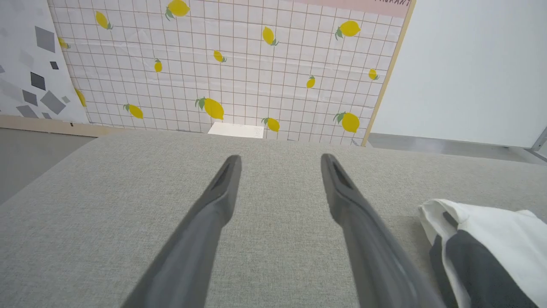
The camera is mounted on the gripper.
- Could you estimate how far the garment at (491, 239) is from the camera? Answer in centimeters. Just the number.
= 18.5
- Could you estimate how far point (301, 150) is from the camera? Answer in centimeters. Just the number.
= 38.7
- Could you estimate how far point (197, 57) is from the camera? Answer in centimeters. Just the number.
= 79.3
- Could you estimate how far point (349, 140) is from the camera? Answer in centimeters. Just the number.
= 96.9
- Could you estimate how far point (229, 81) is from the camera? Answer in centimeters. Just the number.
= 84.0
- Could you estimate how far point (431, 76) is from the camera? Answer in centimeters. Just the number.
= 99.0
